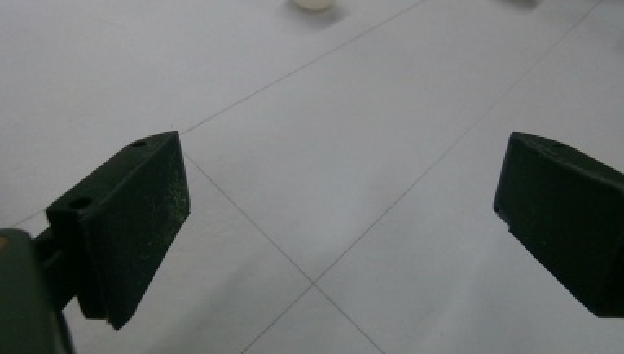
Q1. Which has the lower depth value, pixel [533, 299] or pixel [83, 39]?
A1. pixel [533, 299]

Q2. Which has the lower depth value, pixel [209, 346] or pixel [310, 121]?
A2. pixel [209, 346]

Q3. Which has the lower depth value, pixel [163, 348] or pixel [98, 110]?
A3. pixel [163, 348]

